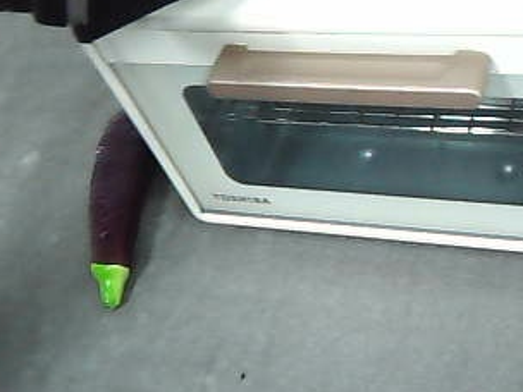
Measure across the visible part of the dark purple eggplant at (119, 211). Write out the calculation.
Actual span: about 3.5 cm
Edge pixels: (90, 204), (140, 216)
Span in the image = sqrt((140 - 90)^2 + (216 - 204)^2) = 51 px
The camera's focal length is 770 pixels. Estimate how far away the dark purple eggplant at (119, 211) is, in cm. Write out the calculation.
Depth = focal length * actual span / span in the image = 770 * 3.5 / 51 = 52.8 cm
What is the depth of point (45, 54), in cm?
69.8
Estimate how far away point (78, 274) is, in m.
0.565
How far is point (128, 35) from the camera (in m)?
0.396
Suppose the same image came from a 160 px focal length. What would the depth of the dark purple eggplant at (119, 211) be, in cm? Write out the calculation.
Depth = focal length * actual span / span in the image = 160 * 3.5 / 51 = 11.0 cm
